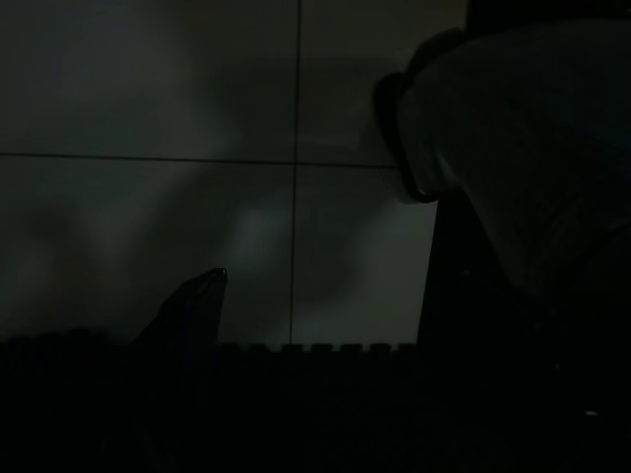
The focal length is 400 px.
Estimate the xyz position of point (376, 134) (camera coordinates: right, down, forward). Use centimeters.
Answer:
(8.4, -14.6, 55.1)

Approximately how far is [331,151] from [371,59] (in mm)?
130

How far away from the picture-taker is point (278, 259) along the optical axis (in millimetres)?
610

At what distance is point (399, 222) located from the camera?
59.8 centimetres

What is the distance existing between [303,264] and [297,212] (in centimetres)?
8.5

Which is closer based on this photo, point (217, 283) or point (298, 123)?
point (217, 283)

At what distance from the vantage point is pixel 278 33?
502mm

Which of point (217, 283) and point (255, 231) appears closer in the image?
point (217, 283)

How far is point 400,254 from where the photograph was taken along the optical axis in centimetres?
61.7

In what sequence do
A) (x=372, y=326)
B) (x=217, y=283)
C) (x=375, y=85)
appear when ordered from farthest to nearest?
(x=372, y=326)
(x=375, y=85)
(x=217, y=283)

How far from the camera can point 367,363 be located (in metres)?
0.651

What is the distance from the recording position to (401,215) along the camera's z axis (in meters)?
0.595

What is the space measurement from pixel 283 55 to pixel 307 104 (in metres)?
0.069

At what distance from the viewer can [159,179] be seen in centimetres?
55.9

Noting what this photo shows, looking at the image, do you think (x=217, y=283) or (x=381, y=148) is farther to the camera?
(x=381, y=148)

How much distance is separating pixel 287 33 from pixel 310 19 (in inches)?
1.31

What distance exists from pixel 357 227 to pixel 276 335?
22.7 centimetres

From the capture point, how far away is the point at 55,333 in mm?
629

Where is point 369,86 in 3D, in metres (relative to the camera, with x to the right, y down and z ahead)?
(0.071, -0.205, 0.527)

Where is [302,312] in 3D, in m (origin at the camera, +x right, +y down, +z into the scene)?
(-0.023, 0.121, 0.645)

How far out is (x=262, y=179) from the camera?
56.6 cm

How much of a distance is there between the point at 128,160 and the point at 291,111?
9.36 inches

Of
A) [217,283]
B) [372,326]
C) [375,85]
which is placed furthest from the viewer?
[372,326]
